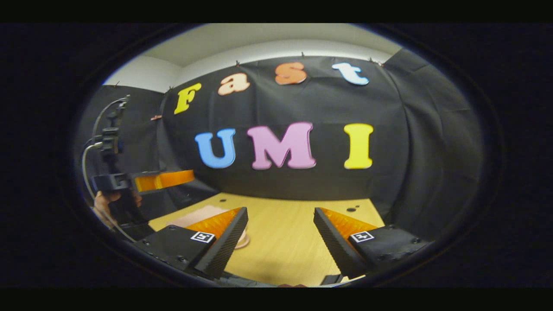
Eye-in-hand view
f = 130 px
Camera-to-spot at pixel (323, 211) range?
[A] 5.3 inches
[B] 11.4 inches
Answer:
[A]
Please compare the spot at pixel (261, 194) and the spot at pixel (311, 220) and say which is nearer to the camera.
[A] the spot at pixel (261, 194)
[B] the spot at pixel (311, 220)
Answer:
[B]
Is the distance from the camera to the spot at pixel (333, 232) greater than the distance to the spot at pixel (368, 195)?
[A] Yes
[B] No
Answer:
[B]
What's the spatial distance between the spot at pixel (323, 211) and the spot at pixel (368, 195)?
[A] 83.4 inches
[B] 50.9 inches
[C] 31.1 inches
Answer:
[C]
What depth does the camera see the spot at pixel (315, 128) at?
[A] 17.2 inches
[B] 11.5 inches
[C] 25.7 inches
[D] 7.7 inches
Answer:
[C]
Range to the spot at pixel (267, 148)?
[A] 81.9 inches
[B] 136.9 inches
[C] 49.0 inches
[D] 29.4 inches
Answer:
[D]
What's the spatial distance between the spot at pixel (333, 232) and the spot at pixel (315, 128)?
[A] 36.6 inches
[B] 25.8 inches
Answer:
[B]
